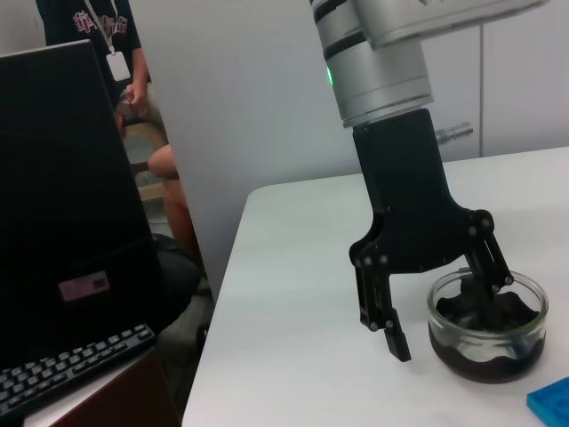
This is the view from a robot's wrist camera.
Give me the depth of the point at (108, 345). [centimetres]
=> 73.3 cm.
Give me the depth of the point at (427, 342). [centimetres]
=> 40.1 cm.
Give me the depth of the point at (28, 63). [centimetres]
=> 46.2 cm.
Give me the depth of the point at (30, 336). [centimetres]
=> 61.4 cm.
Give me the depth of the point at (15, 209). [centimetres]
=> 53.0 cm.
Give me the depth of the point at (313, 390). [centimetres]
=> 37.8 cm.
